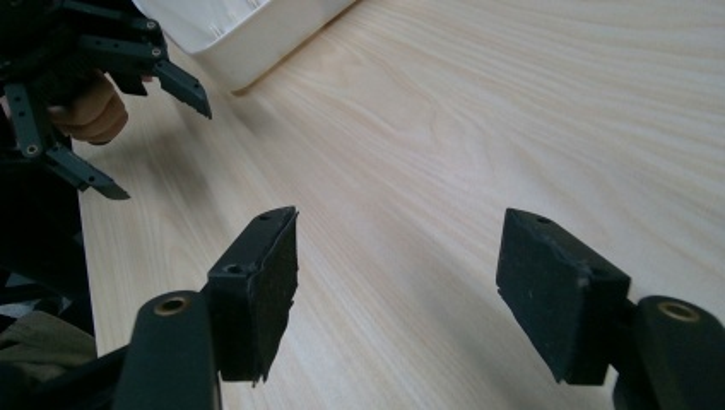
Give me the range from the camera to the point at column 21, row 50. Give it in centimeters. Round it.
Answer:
22
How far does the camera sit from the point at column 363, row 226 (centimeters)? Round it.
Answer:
20
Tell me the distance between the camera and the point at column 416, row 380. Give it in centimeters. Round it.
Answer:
15
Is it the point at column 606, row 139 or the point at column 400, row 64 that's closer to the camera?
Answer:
point at column 606, row 139
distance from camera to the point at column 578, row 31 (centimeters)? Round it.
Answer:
22
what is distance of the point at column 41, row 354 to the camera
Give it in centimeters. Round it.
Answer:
31
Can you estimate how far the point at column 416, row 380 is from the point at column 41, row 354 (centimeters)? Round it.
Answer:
34
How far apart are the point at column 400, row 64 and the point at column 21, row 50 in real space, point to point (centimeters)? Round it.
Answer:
23
